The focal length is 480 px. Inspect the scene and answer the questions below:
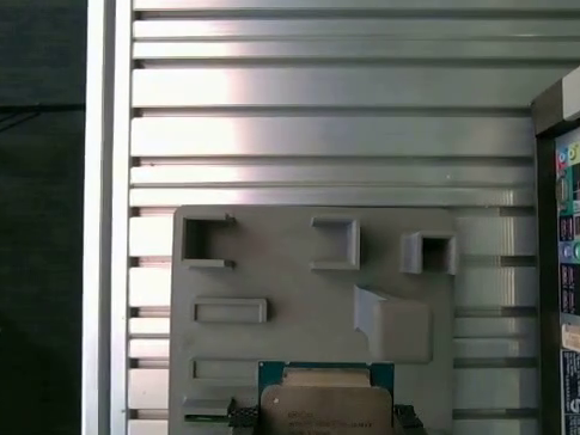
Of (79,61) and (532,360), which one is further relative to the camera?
(79,61)

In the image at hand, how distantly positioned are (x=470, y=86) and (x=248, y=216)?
206 millimetres

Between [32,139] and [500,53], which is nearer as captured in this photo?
[500,53]

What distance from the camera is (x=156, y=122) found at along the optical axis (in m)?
0.39

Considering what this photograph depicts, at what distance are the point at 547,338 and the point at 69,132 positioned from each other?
1.23 meters

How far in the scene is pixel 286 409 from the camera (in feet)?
0.49

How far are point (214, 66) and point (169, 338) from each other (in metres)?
0.22

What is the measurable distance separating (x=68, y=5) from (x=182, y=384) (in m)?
1.27

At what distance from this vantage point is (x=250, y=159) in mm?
382

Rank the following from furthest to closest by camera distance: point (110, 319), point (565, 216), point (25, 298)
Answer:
point (25, 298) → point (110, 319) → point (565, 216)

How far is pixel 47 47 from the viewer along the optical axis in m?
1.28

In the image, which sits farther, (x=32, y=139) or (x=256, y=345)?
(x=32, y=139)

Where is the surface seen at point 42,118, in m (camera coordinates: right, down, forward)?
(-0.650, -0.258, 1.261)

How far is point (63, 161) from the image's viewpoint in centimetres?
124.8

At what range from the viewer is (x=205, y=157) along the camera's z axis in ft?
1.26

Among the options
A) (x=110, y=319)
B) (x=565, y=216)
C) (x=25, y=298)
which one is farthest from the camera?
(x=25, y=298)

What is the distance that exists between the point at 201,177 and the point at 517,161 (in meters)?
0.25

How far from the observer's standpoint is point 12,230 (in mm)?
1231

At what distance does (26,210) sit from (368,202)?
1.14 metres

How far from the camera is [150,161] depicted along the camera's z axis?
0.38 metres

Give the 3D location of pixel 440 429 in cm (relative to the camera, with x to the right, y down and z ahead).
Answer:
(11.6, 16.3, 35.4)

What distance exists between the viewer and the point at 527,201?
1.223ft

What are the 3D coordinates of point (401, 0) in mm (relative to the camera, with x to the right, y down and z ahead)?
(90, -175, 389)
